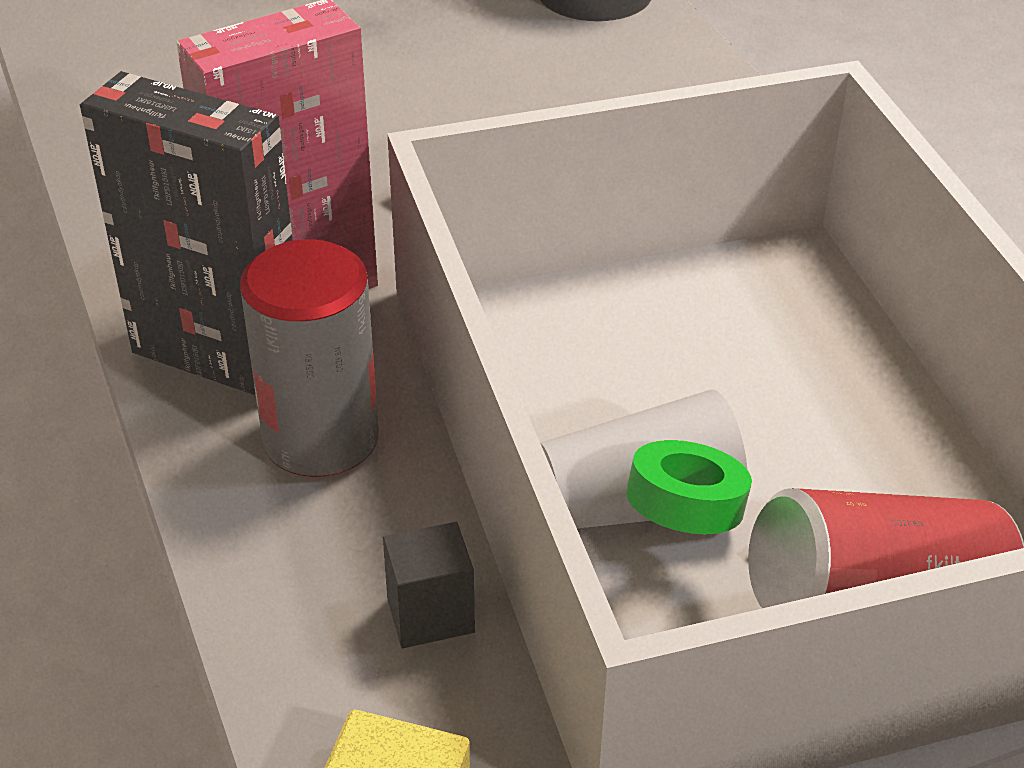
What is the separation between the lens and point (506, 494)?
77.0cm

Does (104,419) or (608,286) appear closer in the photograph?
(608,286)

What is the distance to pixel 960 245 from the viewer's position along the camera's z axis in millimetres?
875

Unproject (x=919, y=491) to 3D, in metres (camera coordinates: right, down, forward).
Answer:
(0.225, 0.059, 0.868)

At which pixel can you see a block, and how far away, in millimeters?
[429, 584], 762 millimeters

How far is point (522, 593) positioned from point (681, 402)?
0.14 m

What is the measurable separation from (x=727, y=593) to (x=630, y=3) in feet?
1.95

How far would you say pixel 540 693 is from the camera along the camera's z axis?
30.34 inches

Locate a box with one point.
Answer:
[186,216]

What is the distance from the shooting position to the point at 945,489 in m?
0.87

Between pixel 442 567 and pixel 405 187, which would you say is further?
pixel 405 187

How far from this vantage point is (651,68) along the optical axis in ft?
3.93

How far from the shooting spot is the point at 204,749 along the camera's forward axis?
1.50 metres

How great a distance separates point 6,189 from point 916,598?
5.792 feet

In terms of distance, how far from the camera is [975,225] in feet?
2.81

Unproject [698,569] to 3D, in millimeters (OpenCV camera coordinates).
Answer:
(98, 97, 826)

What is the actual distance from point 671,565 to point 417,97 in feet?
1.58

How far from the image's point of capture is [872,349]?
37.61 inches

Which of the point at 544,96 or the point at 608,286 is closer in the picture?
the point at 608,286
